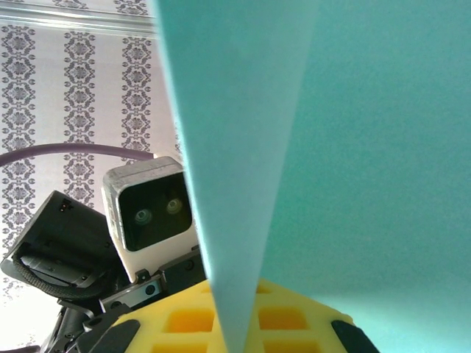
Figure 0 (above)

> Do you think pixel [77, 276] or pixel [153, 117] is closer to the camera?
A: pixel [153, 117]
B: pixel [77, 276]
B
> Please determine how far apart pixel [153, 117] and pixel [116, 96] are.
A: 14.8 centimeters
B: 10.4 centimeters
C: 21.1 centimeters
B
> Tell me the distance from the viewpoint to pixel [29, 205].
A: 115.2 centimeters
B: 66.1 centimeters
B
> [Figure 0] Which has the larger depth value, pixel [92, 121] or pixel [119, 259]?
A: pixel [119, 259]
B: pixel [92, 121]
B
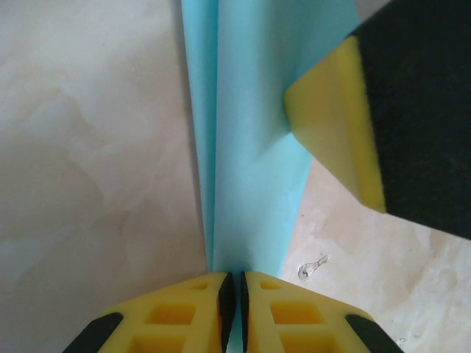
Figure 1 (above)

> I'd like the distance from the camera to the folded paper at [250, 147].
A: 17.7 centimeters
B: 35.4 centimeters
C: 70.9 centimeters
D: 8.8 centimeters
D
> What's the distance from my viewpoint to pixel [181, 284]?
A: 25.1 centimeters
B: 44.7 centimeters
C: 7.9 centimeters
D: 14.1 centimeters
C
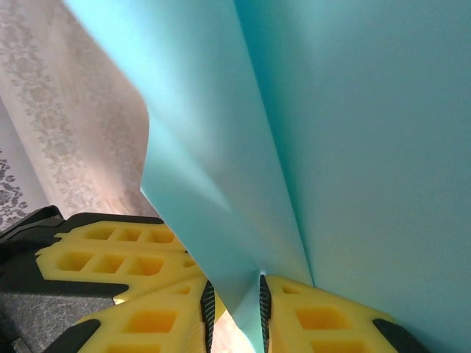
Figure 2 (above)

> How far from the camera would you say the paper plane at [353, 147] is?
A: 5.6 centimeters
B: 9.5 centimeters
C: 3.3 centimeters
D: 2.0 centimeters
A
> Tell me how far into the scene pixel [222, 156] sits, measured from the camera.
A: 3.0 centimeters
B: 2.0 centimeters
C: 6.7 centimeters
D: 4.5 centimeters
C
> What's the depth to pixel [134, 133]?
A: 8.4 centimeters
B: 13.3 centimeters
B
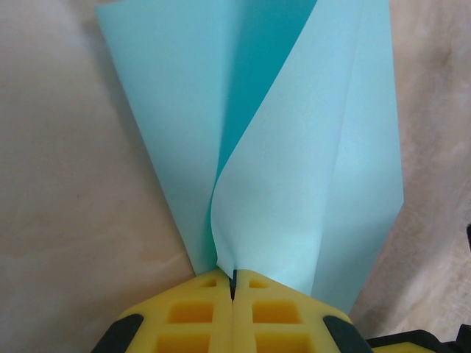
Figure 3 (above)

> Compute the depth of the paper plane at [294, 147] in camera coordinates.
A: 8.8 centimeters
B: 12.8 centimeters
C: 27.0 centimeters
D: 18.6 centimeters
A
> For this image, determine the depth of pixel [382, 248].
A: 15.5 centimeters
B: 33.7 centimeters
A
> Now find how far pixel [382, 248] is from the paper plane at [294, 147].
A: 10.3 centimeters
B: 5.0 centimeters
A
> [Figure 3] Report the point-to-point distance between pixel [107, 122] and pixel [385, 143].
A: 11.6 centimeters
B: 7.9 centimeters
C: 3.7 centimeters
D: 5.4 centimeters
A
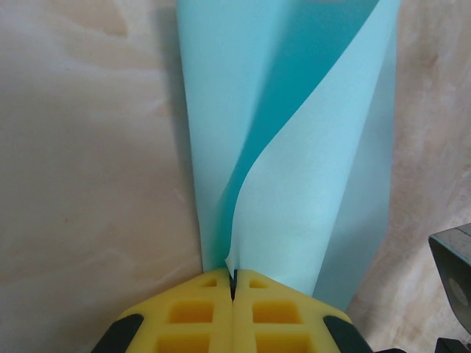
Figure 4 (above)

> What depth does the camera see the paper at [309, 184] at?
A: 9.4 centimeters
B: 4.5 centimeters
A
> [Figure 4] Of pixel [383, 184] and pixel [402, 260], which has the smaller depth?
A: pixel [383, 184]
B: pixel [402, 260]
A
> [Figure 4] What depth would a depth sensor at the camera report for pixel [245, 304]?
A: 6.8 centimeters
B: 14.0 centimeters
A
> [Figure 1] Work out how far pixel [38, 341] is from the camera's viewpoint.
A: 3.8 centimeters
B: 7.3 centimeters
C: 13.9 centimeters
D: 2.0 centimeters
B
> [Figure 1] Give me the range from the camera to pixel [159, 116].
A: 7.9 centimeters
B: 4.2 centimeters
A
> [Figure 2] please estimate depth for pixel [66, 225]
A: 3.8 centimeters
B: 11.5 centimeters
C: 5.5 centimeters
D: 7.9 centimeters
B
